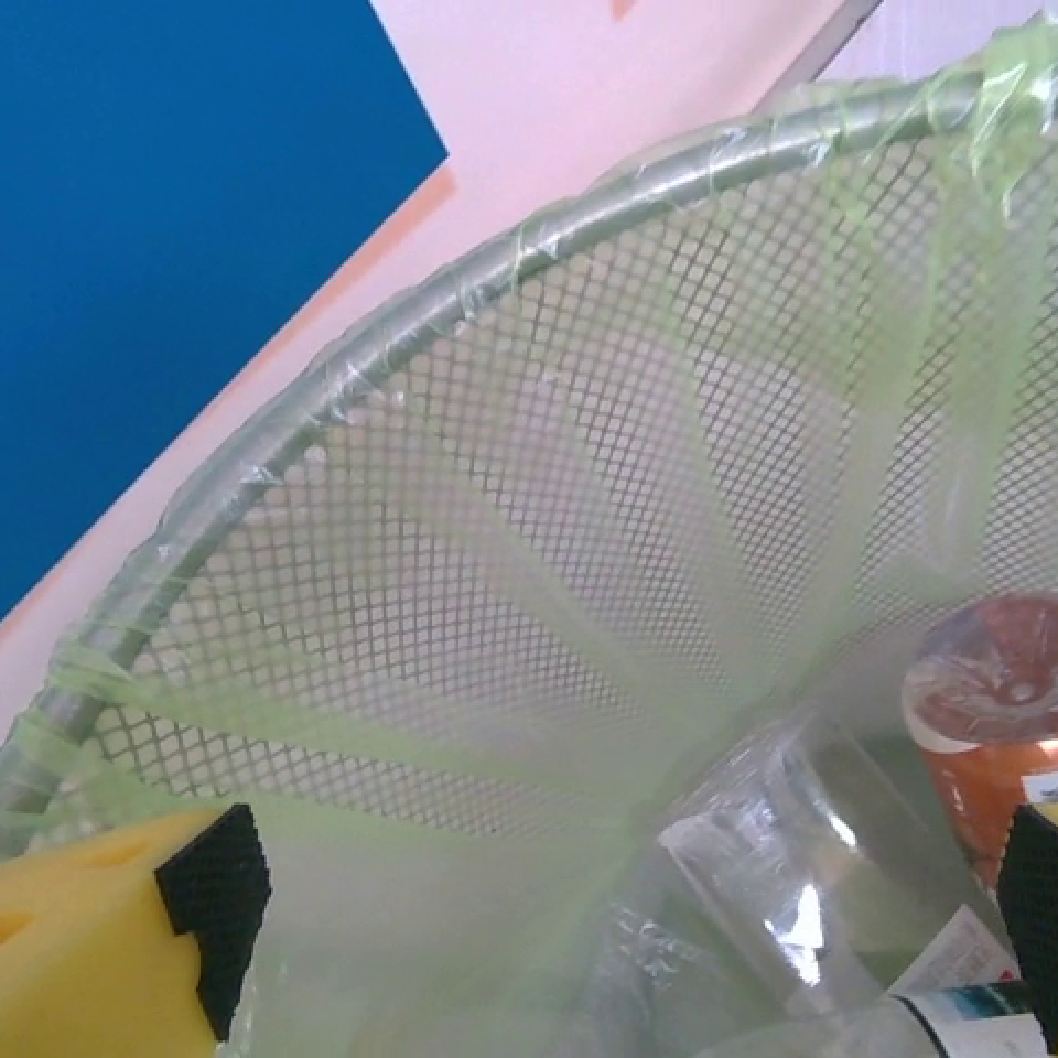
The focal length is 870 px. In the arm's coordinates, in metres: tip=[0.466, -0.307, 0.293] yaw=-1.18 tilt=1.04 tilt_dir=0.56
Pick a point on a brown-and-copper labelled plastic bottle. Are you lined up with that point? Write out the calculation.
Brown-and-copper labelled plastic bottle: at (1030, 706)
Where the gripper would land if it went straight down: (806, 984)
Error right in the picture ≈ 0.065 m
Error up in the picture ≈ 0.052 m
Picture right, in the arm's axes = (cos(yaw), sin(yaw)) = (cos(-1.18), sin(-1.18)) = (0.381, -0.925)
Picture up, in the arm's axes = (-sin(yaw), cos(yaw)) = (0.925, 0.381)
Move = error right × picture right + error up × picture up = 0.065 × (0.381, -0.925) + 0.052 × (0.925, 0.381) = (0.073, -0.040) m
New position = tip + move = (0.466, -0.307) + (0.073, -0.040) = (0.539, -0.347) m
Length of the move = √(0.073² + (-0.040)²) = 0.083 m
Lined up (within 0.02 m)? 0.083 ≥ 0.02, so no
